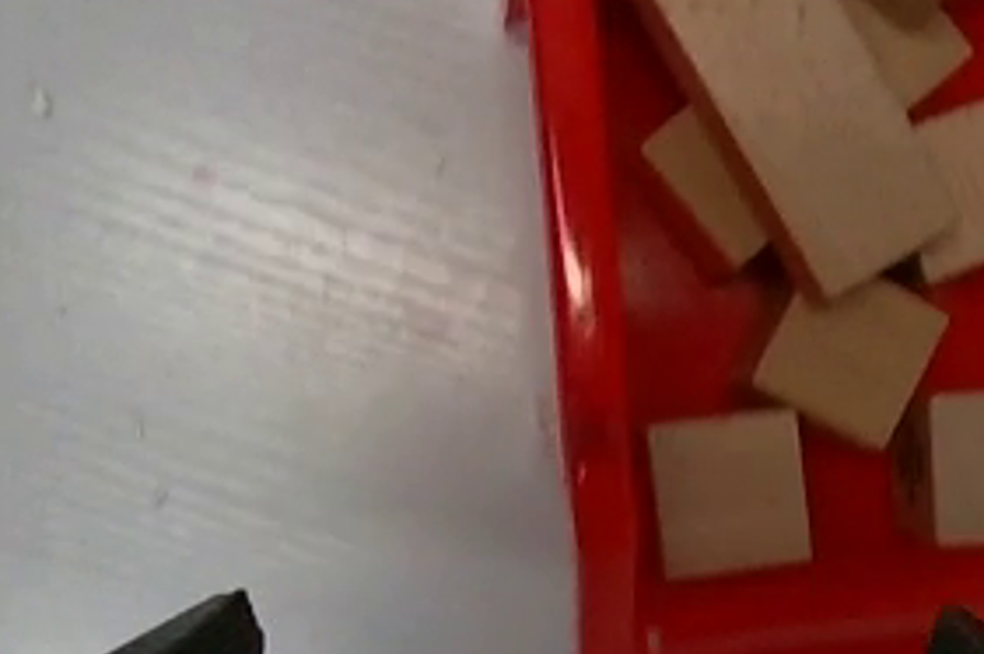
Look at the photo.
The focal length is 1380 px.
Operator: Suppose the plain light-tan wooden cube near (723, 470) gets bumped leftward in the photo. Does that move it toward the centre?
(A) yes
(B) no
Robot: (A)
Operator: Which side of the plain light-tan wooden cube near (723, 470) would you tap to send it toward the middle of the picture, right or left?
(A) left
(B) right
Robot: (B)
